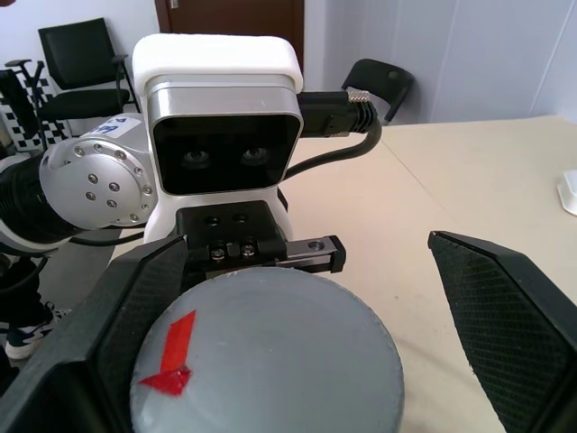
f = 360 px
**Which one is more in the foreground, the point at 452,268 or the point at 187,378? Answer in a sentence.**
The closer one is the point at 187,378.

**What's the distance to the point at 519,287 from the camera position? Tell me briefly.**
0.066 m.

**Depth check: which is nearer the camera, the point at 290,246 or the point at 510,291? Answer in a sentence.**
It's the point at 510,291.

